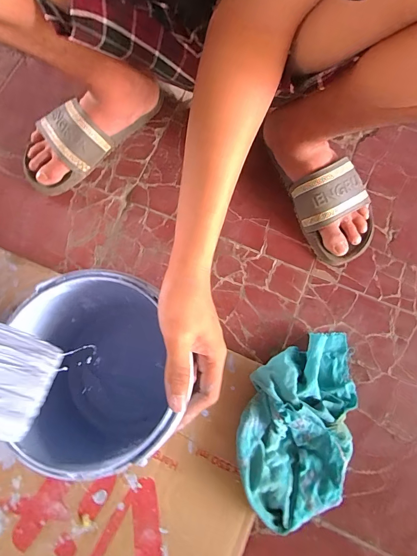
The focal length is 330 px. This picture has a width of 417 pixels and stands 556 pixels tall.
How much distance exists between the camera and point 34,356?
220 millimetres

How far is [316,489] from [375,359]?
0.195m

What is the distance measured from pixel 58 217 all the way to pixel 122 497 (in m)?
0.428

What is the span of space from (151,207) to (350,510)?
52.2 cm

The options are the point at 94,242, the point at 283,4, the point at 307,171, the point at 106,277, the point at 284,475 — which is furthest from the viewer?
the point at 94,242

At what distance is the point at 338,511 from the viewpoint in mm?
439

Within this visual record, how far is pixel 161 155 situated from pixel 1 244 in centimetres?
30.1

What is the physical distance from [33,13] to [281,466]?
593mm

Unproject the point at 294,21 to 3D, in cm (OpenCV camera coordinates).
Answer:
(7.1, -21.2, 27.5)

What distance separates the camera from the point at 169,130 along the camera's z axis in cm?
59.0

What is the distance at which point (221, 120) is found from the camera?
29.6 centimetres

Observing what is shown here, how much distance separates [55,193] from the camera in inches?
21.78

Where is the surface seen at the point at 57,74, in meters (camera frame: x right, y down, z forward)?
(-0.281, -0.379, 0.617)

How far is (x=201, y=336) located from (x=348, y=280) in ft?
1.038

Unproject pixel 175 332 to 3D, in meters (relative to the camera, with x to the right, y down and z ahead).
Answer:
(-0.029, 0.047, 0.289)

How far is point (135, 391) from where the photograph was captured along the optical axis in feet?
1.437

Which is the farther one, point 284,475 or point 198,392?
point 284,475

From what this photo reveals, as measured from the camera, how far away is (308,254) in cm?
53.6

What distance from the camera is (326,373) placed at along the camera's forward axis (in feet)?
1.592

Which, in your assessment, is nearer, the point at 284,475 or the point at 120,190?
the point at 284,475

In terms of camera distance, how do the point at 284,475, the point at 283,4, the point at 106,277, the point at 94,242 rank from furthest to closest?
1. the point at 94,242
2. the point at 284,475
3. the point at 106,277
4. the point at 283,4

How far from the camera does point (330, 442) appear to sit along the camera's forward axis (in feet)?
1.430

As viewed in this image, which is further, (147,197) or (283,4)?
(147,197)
